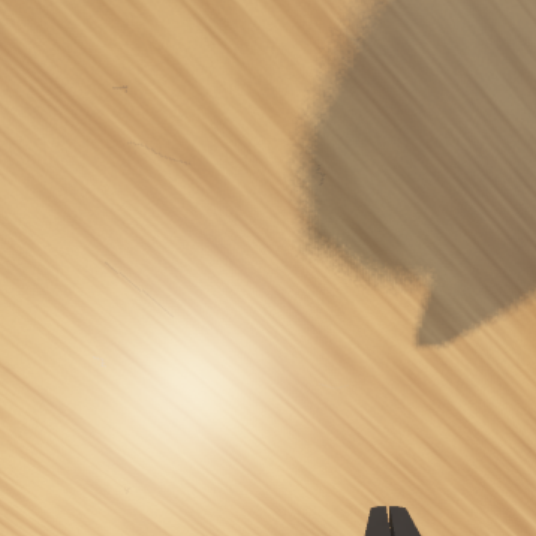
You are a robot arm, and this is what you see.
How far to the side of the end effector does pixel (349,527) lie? 7 mm left
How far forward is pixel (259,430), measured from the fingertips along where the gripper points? approx. 45 mm
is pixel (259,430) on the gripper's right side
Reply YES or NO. NO
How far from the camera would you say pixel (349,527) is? approx. 179 mm
